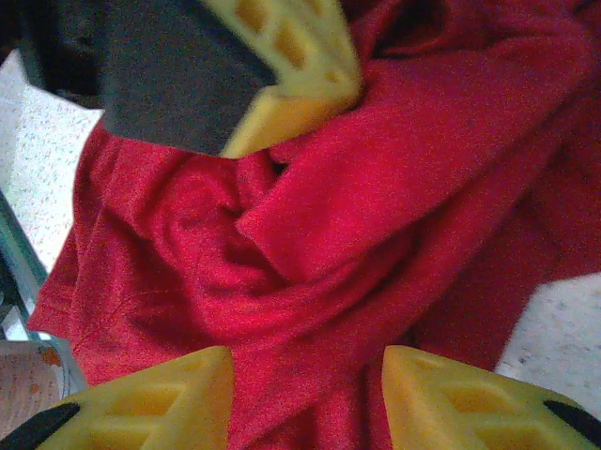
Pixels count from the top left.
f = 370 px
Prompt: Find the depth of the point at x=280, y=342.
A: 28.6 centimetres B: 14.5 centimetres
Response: B

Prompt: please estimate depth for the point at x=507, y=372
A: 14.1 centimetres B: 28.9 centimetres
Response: A

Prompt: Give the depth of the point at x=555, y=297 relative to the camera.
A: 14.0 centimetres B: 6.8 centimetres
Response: A

